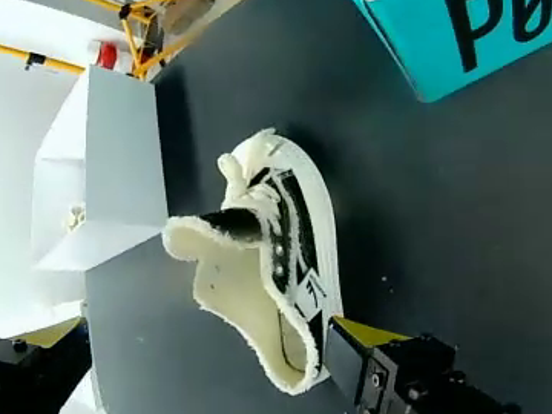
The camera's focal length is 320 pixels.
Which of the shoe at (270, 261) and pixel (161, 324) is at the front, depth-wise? The shoe at (270, 261).
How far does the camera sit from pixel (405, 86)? 0.283 metres.
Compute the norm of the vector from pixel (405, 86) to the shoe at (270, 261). 0.210 metres.
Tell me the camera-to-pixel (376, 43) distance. 0.302 metres.
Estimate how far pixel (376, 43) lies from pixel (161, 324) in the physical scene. 0.494 metres.
